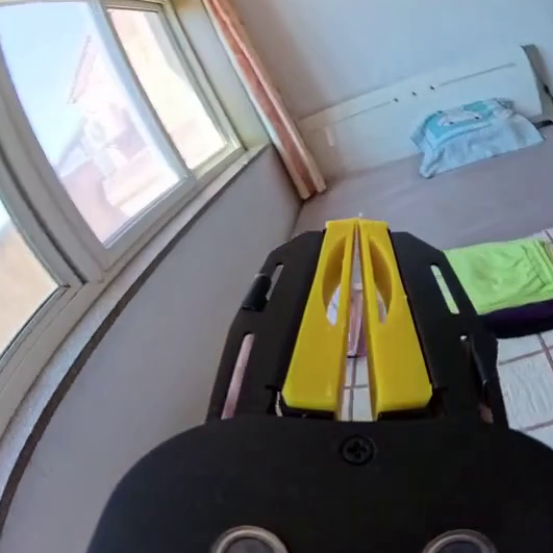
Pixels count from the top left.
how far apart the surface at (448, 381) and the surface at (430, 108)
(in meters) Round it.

2.1 m

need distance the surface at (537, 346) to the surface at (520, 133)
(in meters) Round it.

1.3 m

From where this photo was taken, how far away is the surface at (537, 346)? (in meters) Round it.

0.5 m

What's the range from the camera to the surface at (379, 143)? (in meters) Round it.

1.8 m

